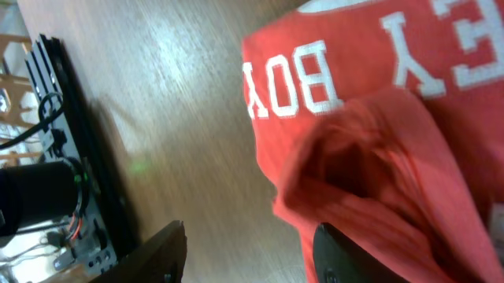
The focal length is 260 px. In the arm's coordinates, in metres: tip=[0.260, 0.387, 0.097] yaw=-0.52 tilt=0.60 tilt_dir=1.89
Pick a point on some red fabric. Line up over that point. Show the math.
Red fabric: pixel (382, 166)
Spot straight below the gripper: (290, 202)
Offset right in the picture ≈ 0.044 m
Offset up in the picture ≈ 0.020 m
Picture right, in the arm's axes = (cos(yaw), sin(yaw)) = (cos(-0.52), sin(-0.52)) = (0.868, -0.497)
Picture up, in the arm's axes = (-sin(yaw), cos(yaw)) = (0.497, 0.868)
Move = offset right × picture right + offset up × picture up = 0.044 × (0.868, -0.497) + 0.020 × (0.497, 0.868) = (0.048, -0.005) m
New position = tip + move = (0.260, 0.387) + (0.048, -0.005) = (0.308, 0.382) m
Length of the move = √(0.048² + (-0.005)²) = 0.048 m
Lined up to begin with (within 0.02 m)? 0.048 ≥ 0.02, so no
